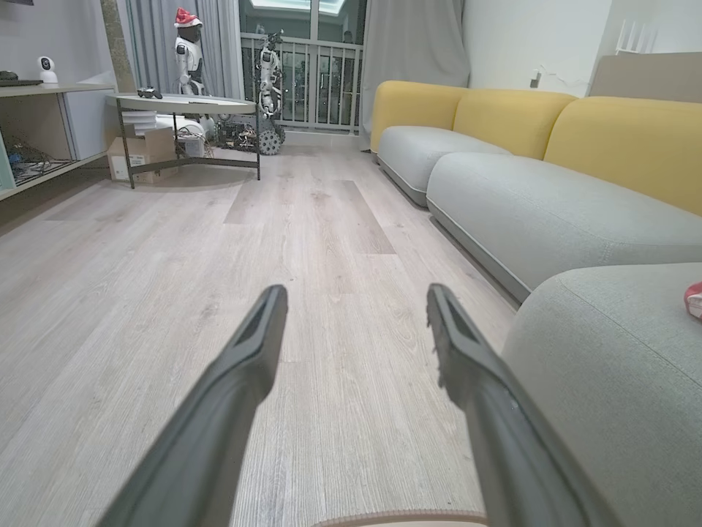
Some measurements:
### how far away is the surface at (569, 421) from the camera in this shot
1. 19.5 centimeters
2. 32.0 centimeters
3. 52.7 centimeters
3

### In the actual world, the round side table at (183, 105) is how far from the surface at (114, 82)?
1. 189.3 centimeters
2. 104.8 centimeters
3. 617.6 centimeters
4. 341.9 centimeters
2

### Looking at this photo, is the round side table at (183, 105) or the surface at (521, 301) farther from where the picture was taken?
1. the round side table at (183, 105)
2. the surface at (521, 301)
1

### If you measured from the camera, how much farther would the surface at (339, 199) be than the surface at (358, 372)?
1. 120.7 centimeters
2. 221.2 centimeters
1

